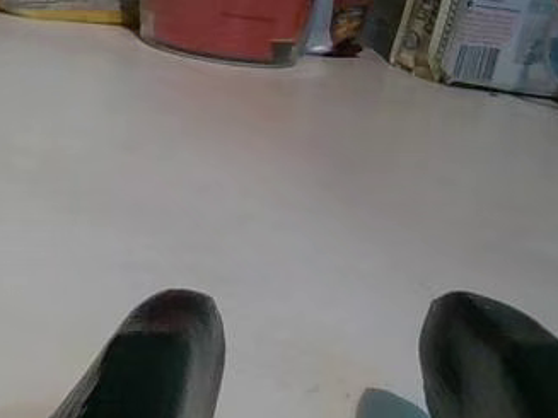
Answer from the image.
Query: depth from camera for the spot at (512, 234)
A. 22.7 cm
B. 15.2 cm
Result: A. 22.7 cm
Query: Check which of the spot at (70, 145) and the spot at (272, 340) is farther from the camera.
A. the spot at (272, 340)
B. the spot at (70, 145)
Result: B. the spot at (70, 145)
Query: The spot at (499, 48) closer than the spot at (340, 251)?
A. No
B. Yes
Result: A. No
Query: Which of the spot at (74, 222) and the spot at (279, 11) is at the front, depth-wise?
A. the spot at (74, 222)
B. the spot at (279, 11)
Result: A. the spot at (74, 222)
Query: how far apart the spot at (340, 251) and the spot at (74, 222)
A. 7.1 cm
B. 4.2 cm
Result: A. 7.1 cm
